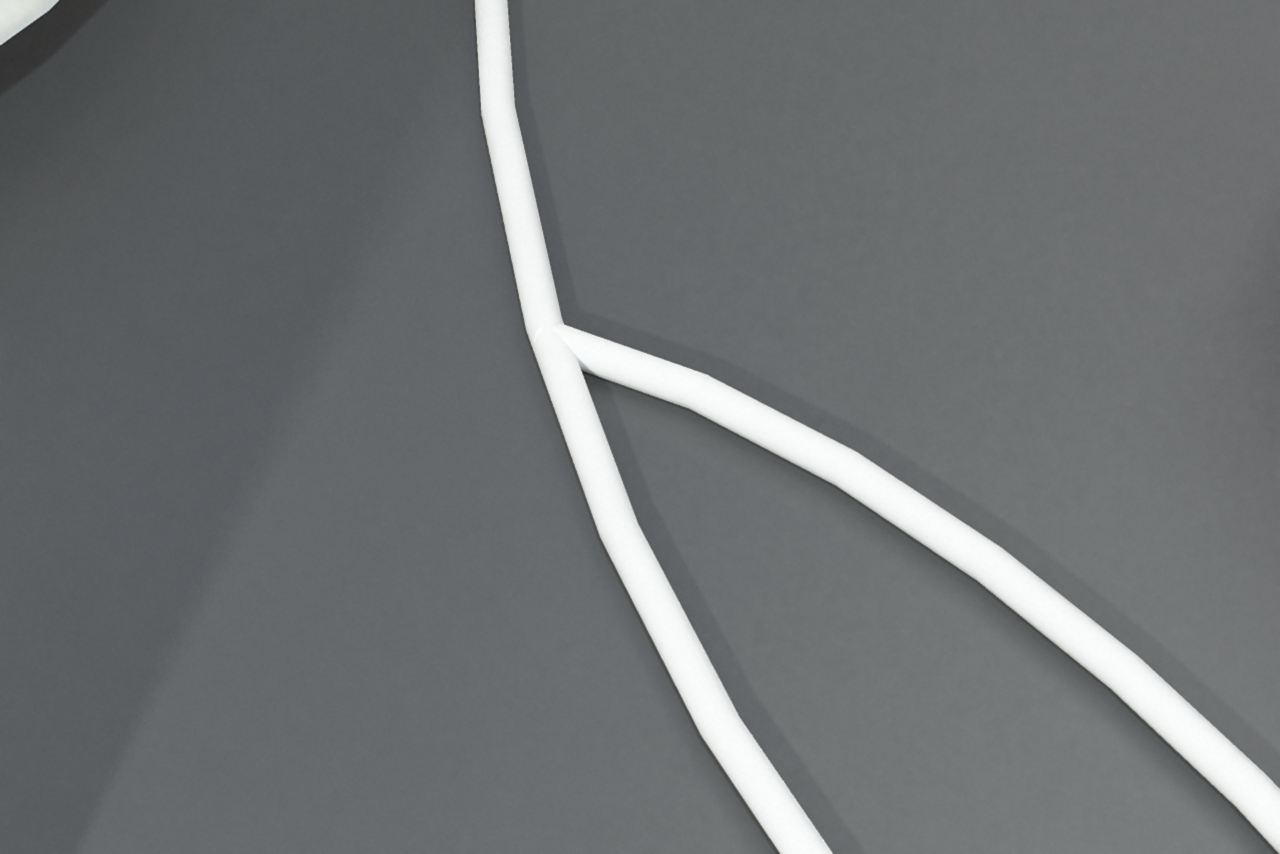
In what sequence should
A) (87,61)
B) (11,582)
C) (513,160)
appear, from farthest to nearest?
(87,61)
(513,160)
(11,582)

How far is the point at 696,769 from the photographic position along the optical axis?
415 mm

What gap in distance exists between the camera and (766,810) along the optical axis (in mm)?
403

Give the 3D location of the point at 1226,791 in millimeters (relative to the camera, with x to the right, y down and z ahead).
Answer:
(70, 44, 405)

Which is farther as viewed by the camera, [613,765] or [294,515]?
[294,515]

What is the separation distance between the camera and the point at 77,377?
1.558ft

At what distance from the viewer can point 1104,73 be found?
519mm

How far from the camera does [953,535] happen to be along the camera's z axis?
1.432ft

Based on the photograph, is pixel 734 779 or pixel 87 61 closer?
pixel 734 779

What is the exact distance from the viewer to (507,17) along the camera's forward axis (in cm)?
53.0

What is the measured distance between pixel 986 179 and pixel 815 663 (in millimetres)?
103

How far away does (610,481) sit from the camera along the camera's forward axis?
0.447 meters

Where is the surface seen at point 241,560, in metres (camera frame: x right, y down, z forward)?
(-0.053, 0.018, 0.446)

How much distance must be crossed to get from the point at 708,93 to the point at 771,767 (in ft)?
0.474

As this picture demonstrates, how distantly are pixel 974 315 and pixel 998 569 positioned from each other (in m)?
0.057

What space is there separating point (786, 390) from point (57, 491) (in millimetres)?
101

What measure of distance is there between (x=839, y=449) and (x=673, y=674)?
0.147 feet

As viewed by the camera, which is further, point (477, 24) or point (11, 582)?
point (477, 24)

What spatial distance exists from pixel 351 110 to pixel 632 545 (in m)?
0.113

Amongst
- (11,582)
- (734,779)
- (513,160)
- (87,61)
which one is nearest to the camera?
(734,779)

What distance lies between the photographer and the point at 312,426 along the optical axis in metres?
0.465

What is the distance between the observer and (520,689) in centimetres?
42.6

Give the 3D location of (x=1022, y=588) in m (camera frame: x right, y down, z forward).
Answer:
(0.049, 0.021, 0.429)
